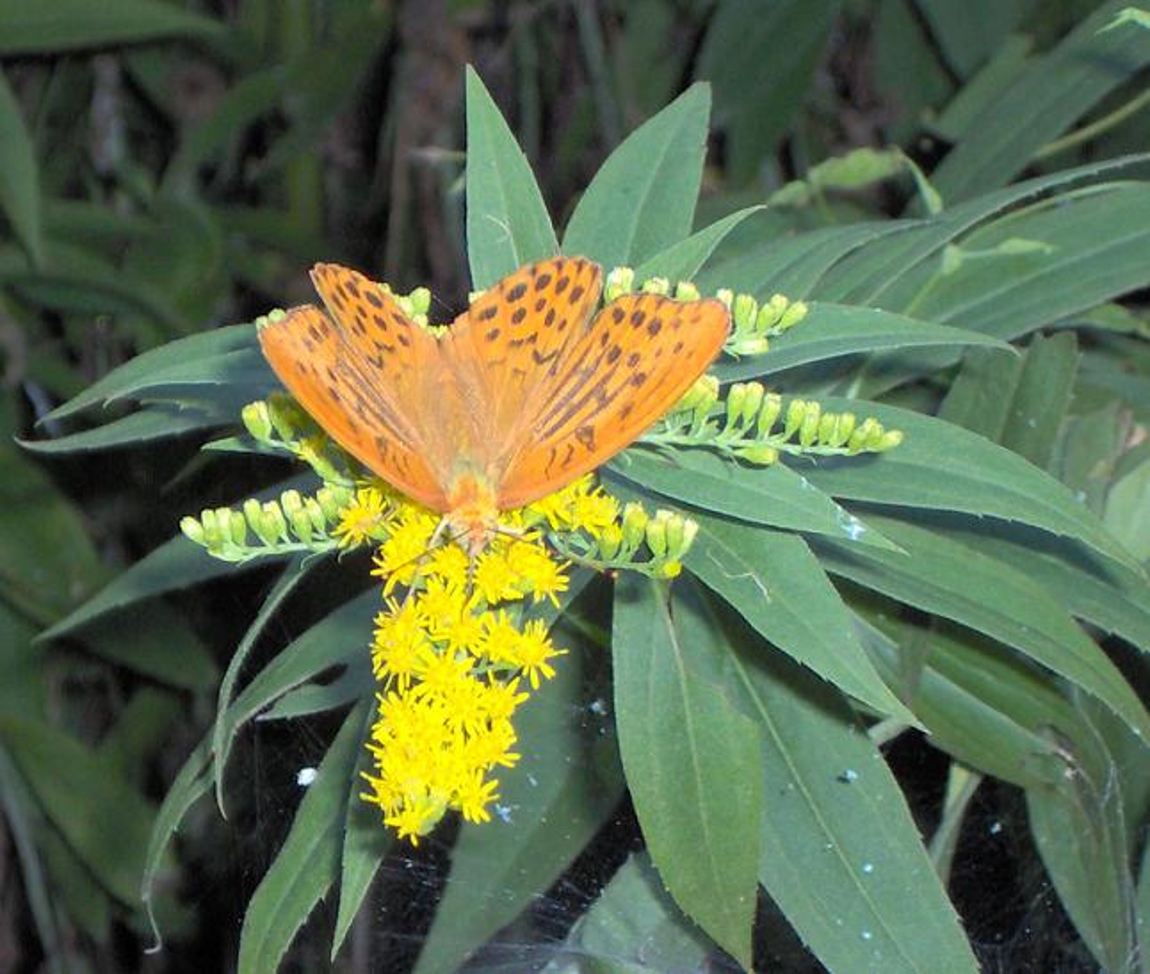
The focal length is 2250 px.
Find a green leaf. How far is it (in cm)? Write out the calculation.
Position in the image: (846, 339)
Edge pixels: (714, 371), (1006, 346)
Size in the image = √((1006 - 714)² + (371 - 346)²) = 293 px
Actual size ≈ 3.7 cm
Distance = focal length × actual size / size in the image = 2250 × 3.7 / 293 = 28.4 cm
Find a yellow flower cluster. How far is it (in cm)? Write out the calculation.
Position in the image: (460, 645)
Edge pixels: (413, 841), (506, 513)
Size in the image = √((506 - 413)² + (841 - 513)²) = 341 px
Actual size ≈ 4.2 cm
Distance = focal length × actual size / size in the image = 2250 × 4.2 / 341 = 27.7 cm
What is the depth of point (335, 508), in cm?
28.3
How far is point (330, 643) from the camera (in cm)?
30.1
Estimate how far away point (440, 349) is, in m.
0.289
